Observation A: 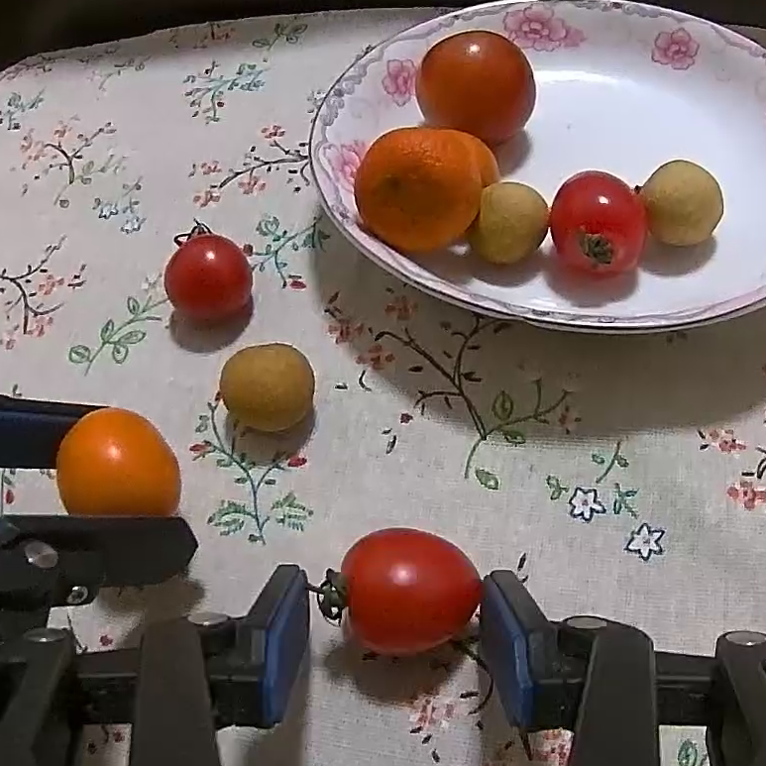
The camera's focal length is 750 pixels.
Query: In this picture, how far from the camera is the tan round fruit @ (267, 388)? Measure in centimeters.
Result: about 19.1 centimeters
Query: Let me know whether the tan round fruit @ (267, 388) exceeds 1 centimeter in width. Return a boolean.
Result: true
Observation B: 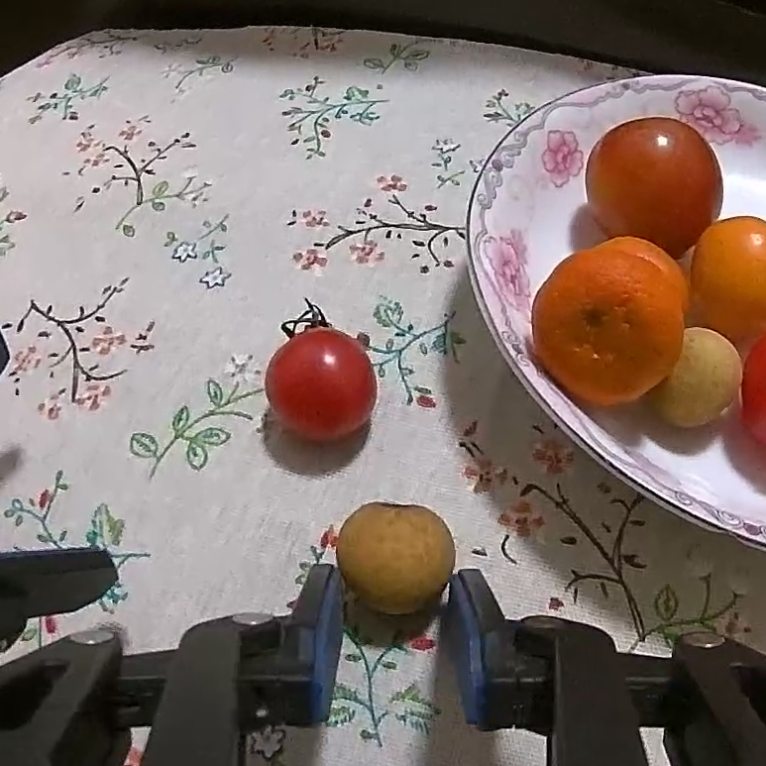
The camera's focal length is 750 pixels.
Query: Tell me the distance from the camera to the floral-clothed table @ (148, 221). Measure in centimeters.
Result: about 24.5 centimeters
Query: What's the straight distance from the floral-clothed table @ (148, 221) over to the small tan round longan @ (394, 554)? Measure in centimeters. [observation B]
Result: about 16.5 centimeters
